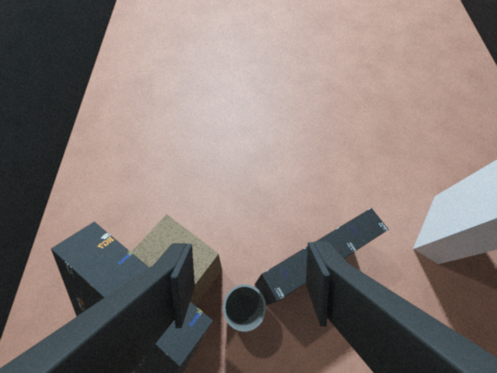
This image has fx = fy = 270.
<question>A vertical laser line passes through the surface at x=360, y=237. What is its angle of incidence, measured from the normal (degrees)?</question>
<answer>0°</answer>
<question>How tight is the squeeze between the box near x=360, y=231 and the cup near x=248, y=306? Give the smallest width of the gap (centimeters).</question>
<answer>0.5 cm</answer>
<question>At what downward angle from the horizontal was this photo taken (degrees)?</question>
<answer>64°</answer>
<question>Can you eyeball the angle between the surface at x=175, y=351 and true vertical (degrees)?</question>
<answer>66°</answer>
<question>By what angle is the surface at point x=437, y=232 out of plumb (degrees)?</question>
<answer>0°</answer>
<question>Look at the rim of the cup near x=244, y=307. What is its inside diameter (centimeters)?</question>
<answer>4.7 cm</answer>
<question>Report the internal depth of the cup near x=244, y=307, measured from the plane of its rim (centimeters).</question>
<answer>6.7 cm</answer>
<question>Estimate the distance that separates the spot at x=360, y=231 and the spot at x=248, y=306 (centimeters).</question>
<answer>19.1 cm</answer>
